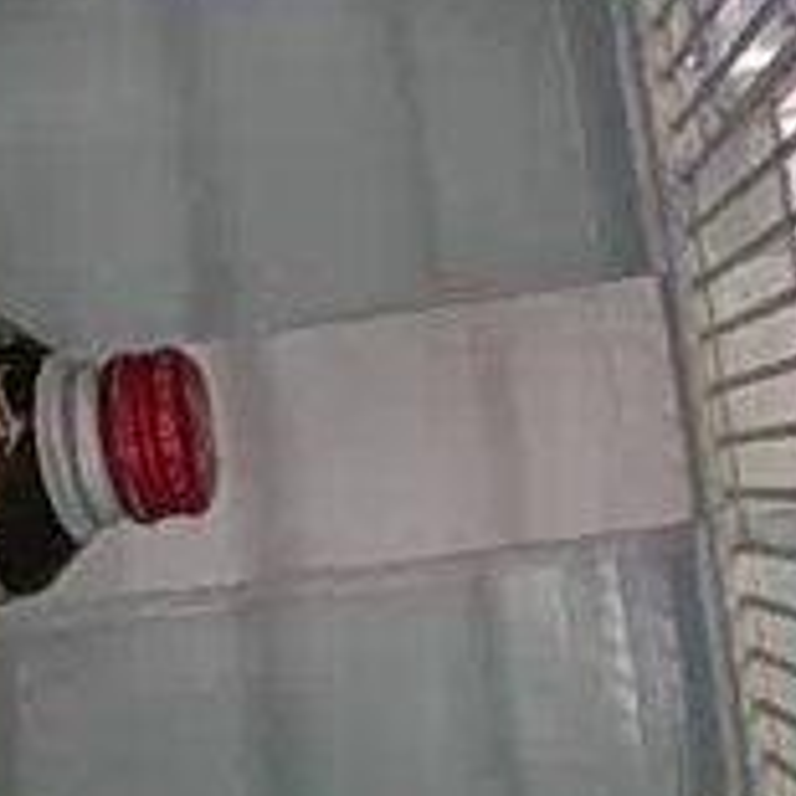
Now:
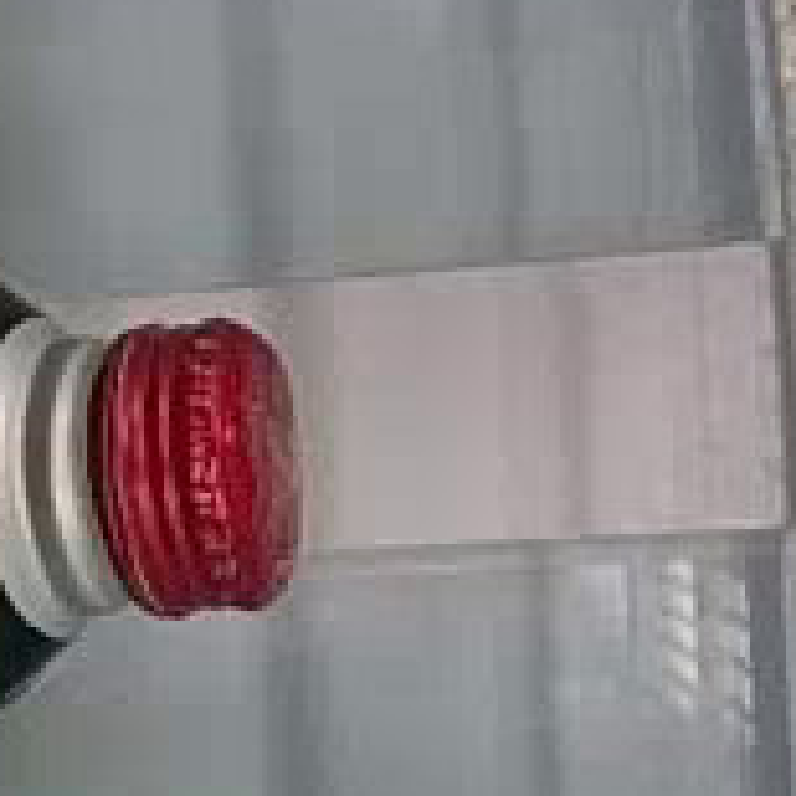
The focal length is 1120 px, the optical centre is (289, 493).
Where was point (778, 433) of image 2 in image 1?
[680, 440]
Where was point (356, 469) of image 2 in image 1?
[316, 498]
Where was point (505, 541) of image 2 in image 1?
[453, 552]
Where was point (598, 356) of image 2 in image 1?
[521, 383]
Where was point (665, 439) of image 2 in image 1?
[584, 450]
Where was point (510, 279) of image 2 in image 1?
[439, 320]
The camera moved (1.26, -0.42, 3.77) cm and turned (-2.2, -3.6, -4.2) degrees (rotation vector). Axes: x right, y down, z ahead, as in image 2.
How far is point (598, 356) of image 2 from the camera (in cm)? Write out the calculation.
Same point in image 1: (521, 383)
Lens distortion: small
With the camera's turn undone = (521, 383) rotated by (2.2, 3.6, 4.2) degrees = (606, 358)
Shift in x = 606 - 598 = 8 px, too small to triangulate
Depth: about 32.3 cm
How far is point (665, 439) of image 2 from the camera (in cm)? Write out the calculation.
Same point in image 1: (584, 450)
Lens distortion: small
With the camera's turn undone = (584, 450) rotated by (2.2, 3.6, 4.2) degrees = (665, 430)
Shift in y = 430 - 439 = -9 px, too small to triangulate
Depth: about 32.0 cm
